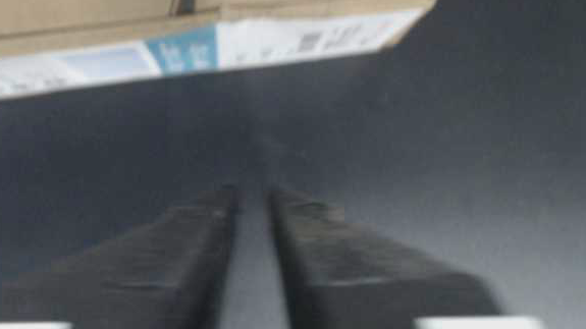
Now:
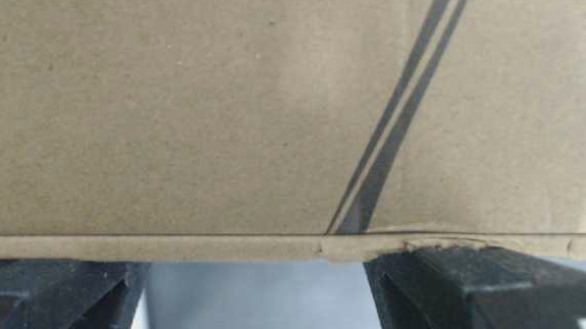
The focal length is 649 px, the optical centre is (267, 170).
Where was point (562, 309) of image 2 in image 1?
on the gripper
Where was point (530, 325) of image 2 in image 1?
on the gripper
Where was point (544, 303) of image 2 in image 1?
on the gripper
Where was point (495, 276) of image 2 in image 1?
on the gripper
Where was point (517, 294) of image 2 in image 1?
on the gripper
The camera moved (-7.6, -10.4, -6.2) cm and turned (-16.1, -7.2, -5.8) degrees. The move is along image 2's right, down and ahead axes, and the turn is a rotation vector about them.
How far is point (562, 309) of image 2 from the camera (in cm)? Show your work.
In image 1: it moves with the camera, so can't triangulate
Estimated depth ≈ 8.2 cm
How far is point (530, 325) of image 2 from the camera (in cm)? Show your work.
In image 1: it moves with the camera, so can't triangulate
Estimated depth ≈ 7.9 cm
